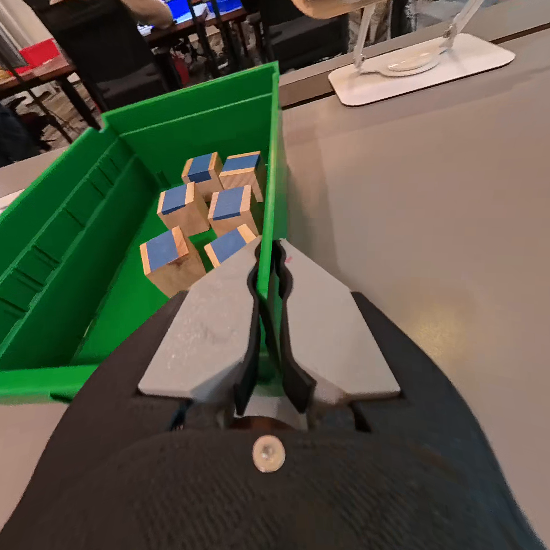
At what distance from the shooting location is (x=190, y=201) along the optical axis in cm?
24.0

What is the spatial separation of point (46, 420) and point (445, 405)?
0.267m

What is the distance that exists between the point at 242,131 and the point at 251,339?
0.288 m

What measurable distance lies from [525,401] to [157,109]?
381 mm

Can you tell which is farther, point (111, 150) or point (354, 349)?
point (111, 150)

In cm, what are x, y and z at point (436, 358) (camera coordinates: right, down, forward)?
(9.7, 4.9, 16.6)

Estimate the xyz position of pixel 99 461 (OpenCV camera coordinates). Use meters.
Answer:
(-0.034, 0.036, 0.053)

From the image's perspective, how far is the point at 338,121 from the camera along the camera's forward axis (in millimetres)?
367

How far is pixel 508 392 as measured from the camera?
0.484ft

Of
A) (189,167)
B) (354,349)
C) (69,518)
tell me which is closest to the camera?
(69,518)

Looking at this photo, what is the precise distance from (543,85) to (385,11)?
222.2cm

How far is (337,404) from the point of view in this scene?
0.065 meters

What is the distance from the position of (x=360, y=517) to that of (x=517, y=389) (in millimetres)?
156

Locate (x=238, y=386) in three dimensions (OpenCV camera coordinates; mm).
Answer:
(-10, 29, 72)

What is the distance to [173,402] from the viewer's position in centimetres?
6.3

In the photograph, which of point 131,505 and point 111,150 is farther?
point 111,150

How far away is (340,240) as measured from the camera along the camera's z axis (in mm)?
239

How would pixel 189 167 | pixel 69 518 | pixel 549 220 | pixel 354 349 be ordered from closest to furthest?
1. pixel 69 518
2. pixel 354 349
3. pixel 549 220
4. pixel 189 167

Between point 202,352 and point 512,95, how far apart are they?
1.432 ft

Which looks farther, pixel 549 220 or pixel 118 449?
pixel 549 220

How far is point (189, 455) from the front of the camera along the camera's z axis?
50 millimetres

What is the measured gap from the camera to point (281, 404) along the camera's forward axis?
6.75 inches

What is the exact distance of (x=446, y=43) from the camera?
407 millimetres
